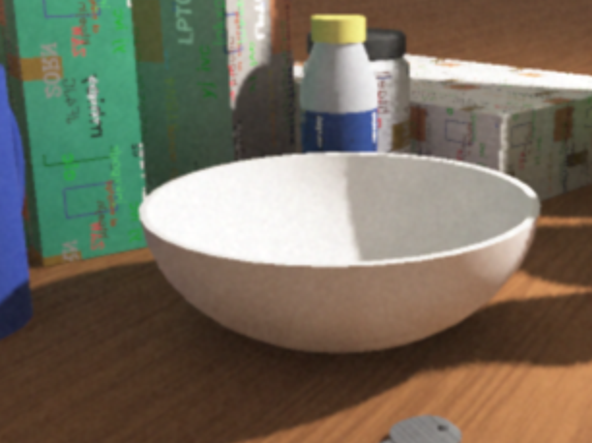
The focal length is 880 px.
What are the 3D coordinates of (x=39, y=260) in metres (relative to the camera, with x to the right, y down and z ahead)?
(-0.135, 0.020, 0.490)

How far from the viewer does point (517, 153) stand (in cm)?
54.0

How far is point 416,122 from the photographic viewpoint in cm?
57.7

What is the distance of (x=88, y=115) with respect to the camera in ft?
1.553

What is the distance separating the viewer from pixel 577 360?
0.352m

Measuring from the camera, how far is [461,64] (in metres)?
0.743

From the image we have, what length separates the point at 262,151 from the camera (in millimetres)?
591

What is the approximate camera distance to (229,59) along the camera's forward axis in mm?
537

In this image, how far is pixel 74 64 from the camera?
464 millimetres

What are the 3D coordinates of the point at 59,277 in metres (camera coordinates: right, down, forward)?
(-0.119, 0.028, 0.469)

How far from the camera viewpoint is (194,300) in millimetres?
354
